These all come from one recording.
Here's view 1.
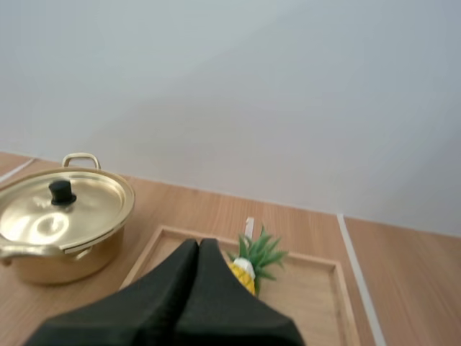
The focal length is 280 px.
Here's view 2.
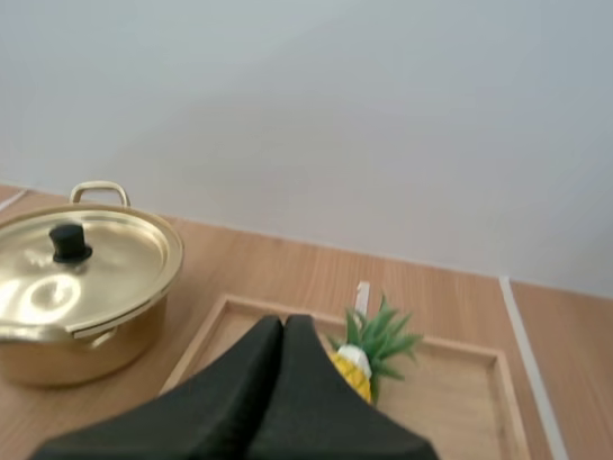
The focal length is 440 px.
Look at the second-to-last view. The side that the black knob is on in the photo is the left.
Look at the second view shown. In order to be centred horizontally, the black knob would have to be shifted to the right.
